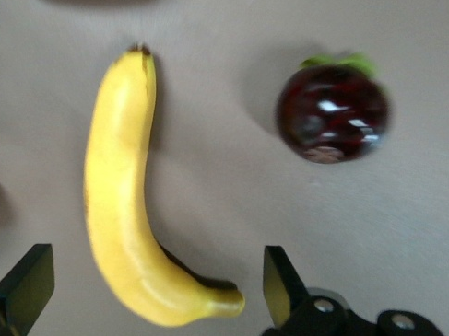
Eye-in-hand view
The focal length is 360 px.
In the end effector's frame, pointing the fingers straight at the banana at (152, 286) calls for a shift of 0.008 m left and 0.043 m down.
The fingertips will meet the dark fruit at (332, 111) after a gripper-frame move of 0.090 m right, 0.070 m up and 0.030 m forward.
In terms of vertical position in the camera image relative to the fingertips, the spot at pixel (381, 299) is further down.
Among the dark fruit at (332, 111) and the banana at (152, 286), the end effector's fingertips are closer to the banana.
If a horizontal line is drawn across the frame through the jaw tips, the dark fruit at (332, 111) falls above it.
